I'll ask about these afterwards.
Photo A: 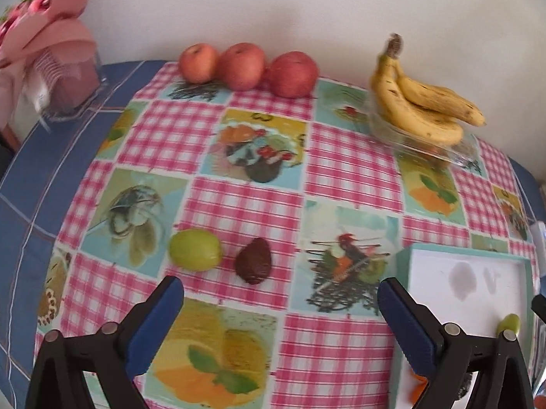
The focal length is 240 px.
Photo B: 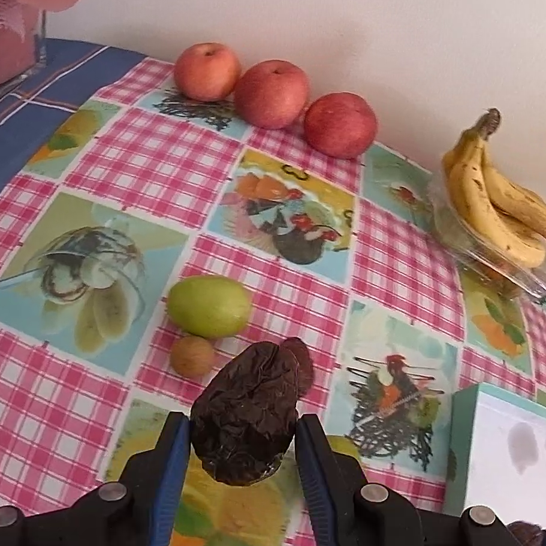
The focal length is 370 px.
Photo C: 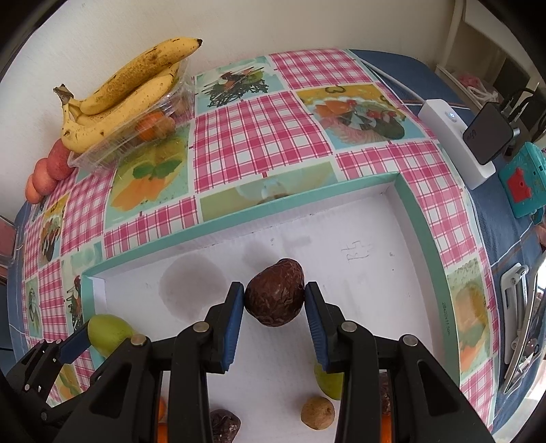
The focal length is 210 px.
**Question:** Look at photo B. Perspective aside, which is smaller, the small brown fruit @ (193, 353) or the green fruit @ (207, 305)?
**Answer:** The small brown fruit

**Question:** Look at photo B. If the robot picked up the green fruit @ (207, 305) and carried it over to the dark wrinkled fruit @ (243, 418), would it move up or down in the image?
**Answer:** Down

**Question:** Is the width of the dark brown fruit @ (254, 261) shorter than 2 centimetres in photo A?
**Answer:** No

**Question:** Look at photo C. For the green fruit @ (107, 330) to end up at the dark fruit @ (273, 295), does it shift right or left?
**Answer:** Right

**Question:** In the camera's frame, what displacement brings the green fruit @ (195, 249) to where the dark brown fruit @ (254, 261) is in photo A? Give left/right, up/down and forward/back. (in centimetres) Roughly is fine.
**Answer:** Right 5 centimetres, down 1 centimetre and forward 1 centimetre

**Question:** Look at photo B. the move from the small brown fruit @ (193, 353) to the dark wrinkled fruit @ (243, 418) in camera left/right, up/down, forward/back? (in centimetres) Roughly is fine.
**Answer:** Right 3 centimetres, down 1 centimetre and back 10 centimetres

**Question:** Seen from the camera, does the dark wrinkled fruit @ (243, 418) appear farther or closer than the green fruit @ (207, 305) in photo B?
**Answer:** Closer

